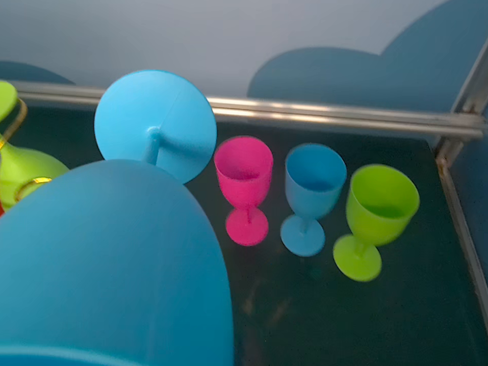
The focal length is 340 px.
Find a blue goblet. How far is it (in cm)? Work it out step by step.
Location: (316, 173)
Opposite edges: (288, 250), (324, 145)
Size in pixels = √((324 − 288)² + (250 − 145)²) = 111 px
Physical size ≈ 18.5 cm
Depth = focal length × physical size / size in pixels = 340 × 18.5 / 111 = 56.7 cm
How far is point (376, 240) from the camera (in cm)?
46.0
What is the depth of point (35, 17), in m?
0.703
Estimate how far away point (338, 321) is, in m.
0.502
